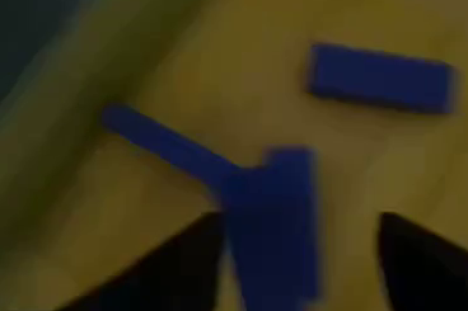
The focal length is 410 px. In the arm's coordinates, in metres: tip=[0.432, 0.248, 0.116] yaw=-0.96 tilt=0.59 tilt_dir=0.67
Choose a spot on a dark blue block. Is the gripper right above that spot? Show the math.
Dark blue block: pixel (272, 235)
Going straight down, the gripper lands at: (294, 246)
Error right in the image ~ -0.010 m
Error up in the image ~ 0.005 m
Image right, in the arm's axes = (cos(yaw), sin(yaw)) = (cos(-0.96), sin(-0.96)) = (0.574, -0.819)
Image up, in the arm's axes = (-sin(yaw), cos(yaw)) = (0.819, 0.574)
Move = error right * image right + error up * image up = -0.010 * (0.574, -0.819) + 0.005 * (0.819, 0.574) = (-0.002, 0.011) m
New position = tip + move = (0.432, 0.248) + (-0.002, 0.011) = (0.430, 0.259) m
Length of the move = sqrt((-0.002)**2 + 0.011**2) = 0.011 m
Lined up (within 0.02 m)? 0.011 < 0.02, so yes
